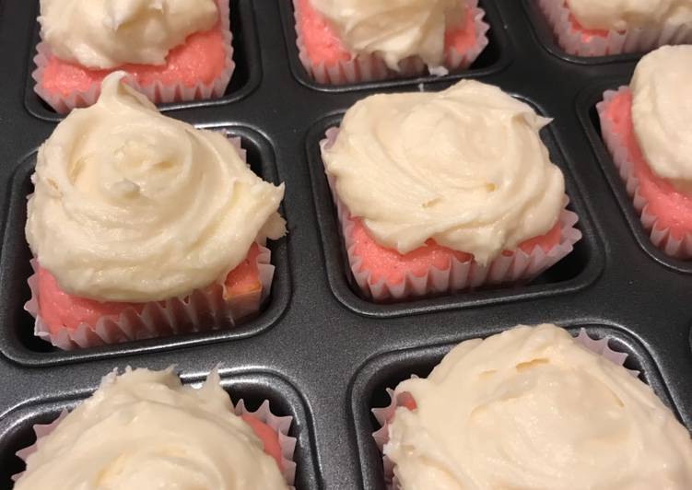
(1) Compute the depth of the pink sponge cake seen at (160, 439) in camera coordinates.
Solution: approximately 0.205m
(2) real length of the pink sponge cake seen at (160, 439)?
Solution: approximately 0.052m
(3) Please tell me the depth of the cupcake paper liner seen at (239, 411) as seen from the camera.
Solution: approximately 0.223m
(4) How far is the square pan well seen at (423, 367) from me, looking through this camera?
Solution: approximately 0.232m
